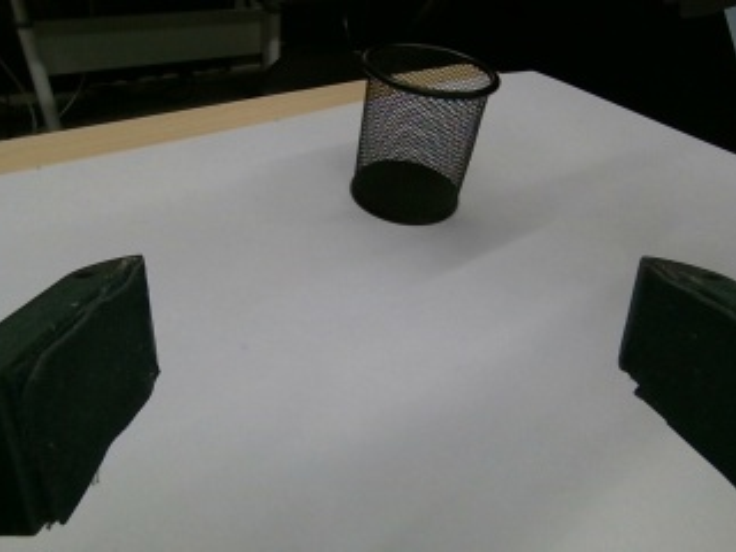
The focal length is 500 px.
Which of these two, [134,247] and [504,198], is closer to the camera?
[134,247]

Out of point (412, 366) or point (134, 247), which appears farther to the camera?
point (134, 247)

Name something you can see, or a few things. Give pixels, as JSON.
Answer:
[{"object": "black mesh cup", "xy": [422, 129]}]

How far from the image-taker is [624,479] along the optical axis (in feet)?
0.746

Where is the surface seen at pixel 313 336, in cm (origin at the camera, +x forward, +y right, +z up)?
(26.9, -2.9, -3.3)

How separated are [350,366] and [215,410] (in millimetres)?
70

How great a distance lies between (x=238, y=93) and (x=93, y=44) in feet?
2.189

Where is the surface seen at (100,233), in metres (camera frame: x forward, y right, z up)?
(0.311, -0.170, 0.027)

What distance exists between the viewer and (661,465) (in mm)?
235

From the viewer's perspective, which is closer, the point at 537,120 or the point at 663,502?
the point at 663,502

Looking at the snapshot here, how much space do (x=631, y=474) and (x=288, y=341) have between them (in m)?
0.176

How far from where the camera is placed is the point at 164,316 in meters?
0.267

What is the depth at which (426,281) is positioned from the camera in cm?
31.5

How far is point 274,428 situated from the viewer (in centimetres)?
22.5

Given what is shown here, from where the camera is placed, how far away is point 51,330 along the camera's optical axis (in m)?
0.065

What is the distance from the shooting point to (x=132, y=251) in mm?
302

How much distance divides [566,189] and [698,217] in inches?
4.31

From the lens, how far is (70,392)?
6.7 centimetres
